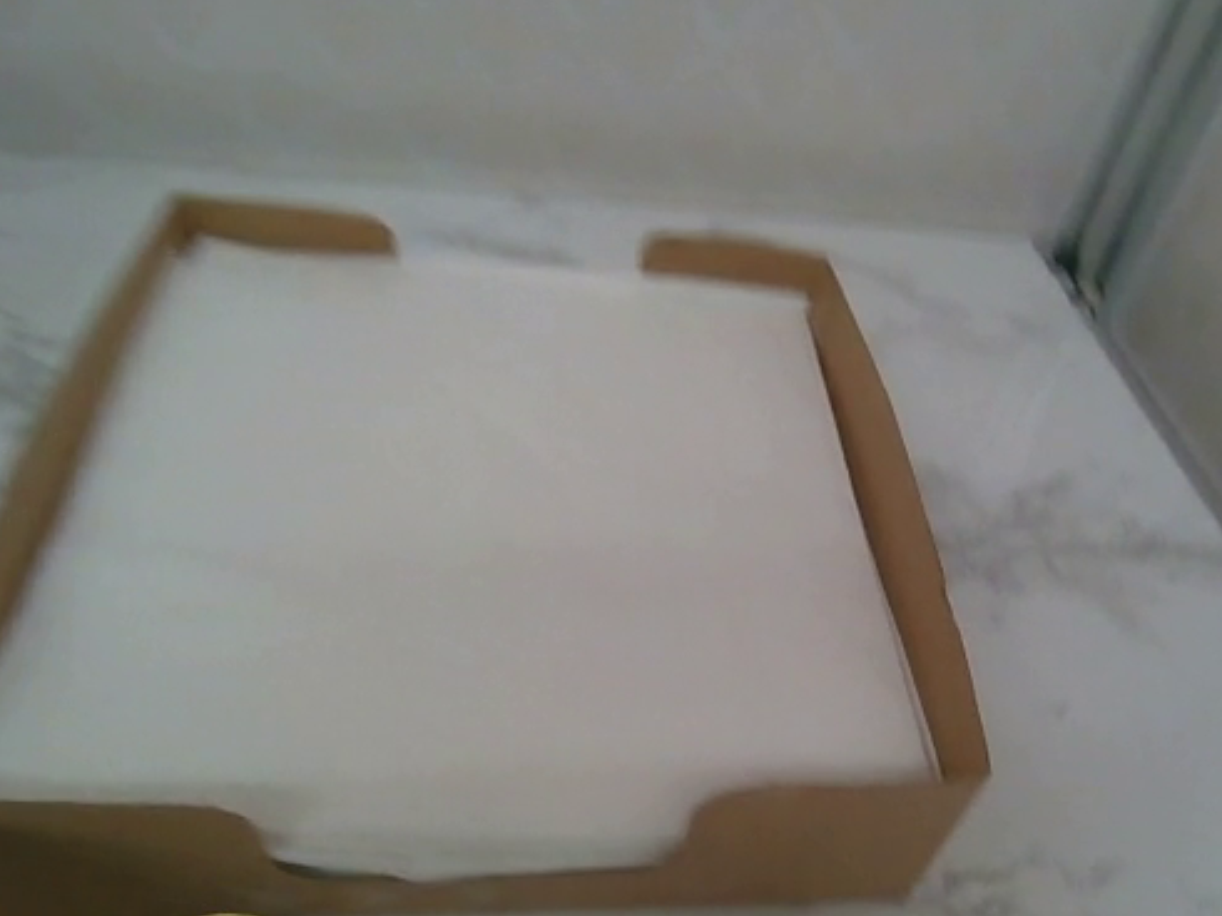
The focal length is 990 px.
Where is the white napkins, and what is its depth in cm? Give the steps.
Position in the image: (456, 538)
Edge pixels: (54, 541), (883, 604)
Apparent size = √((883 - 54)² + (604 - 541)²) = 831 px
True size ≈ 19.5 cm
Depth = focal length · true size / apparent size = 990 · 19.5 / 831 = 23.2 cm
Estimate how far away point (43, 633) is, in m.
0.195
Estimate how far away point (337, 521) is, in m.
0.235
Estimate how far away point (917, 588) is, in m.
0.253
